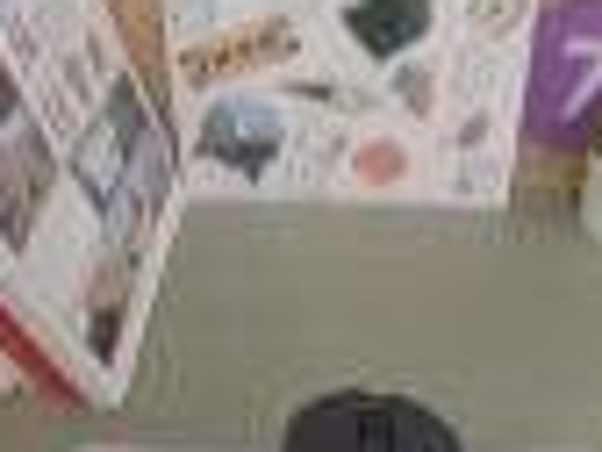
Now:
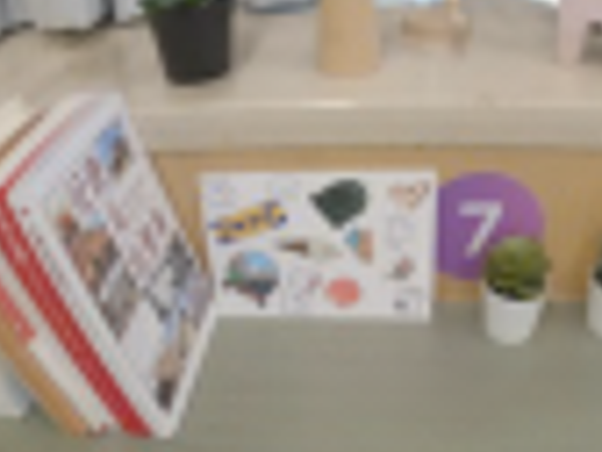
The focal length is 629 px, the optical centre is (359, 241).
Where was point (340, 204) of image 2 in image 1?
[387, 25]
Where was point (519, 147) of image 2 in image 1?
out of view
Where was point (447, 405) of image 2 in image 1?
[549, 342]
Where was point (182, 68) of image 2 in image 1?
out of view
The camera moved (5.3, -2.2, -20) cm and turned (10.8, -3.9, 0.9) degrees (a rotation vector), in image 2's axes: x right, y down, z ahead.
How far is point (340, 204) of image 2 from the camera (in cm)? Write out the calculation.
In image 1: (387, 25)
Lens distortion: too large to triangulate
Estimated depth ≈ 54.4 cm
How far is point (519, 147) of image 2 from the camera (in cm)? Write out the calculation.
In image 1: out of view, so can't triangulate
Estimated depth ≈ 51.1 cm
